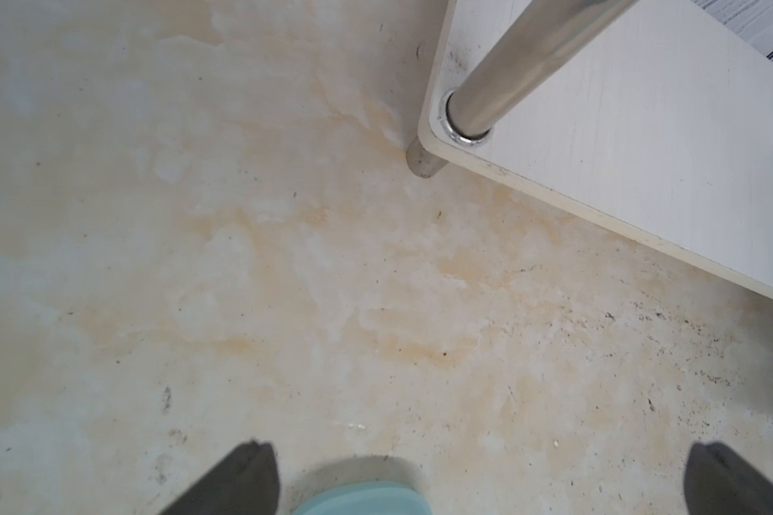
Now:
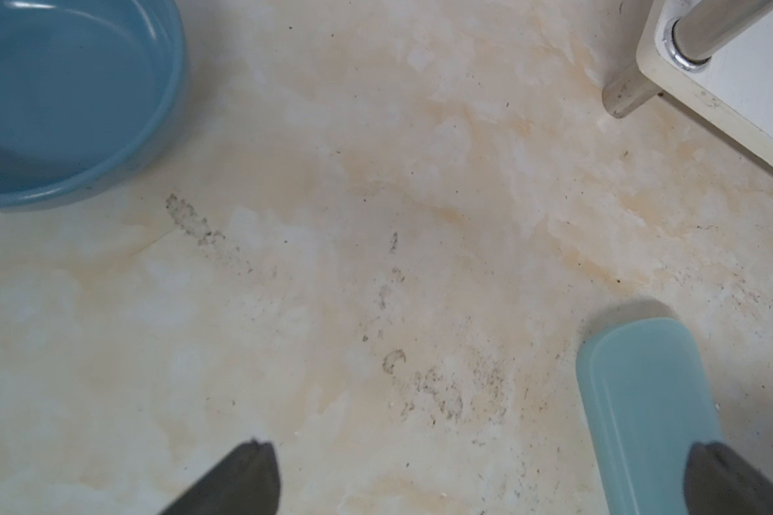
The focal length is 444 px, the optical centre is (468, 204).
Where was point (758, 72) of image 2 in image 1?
[543, 126]
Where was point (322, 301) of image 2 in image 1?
[75, 505]
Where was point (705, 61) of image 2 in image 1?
[485, 134]
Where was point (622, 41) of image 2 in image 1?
[422, 89]
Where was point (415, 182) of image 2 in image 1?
[186, 319]
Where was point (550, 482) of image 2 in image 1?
out of view
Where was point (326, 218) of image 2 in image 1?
[65, 401]
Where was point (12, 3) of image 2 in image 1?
out of view
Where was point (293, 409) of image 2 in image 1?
out of view
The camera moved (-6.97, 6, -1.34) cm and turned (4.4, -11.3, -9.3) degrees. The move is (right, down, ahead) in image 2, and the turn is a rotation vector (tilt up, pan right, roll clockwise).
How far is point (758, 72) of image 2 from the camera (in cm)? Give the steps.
Match in image 1: (543, 126)
Lens distortion: small, but non-square pixels can throw off triangulation
Estimated depth ≈ 25.3 cm
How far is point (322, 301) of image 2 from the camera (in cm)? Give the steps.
Match in image 1: (75, 505)
Lens distortion: small, but non-square pixels can throw off triangulation
Estimated depth ≈ 21.4 cm
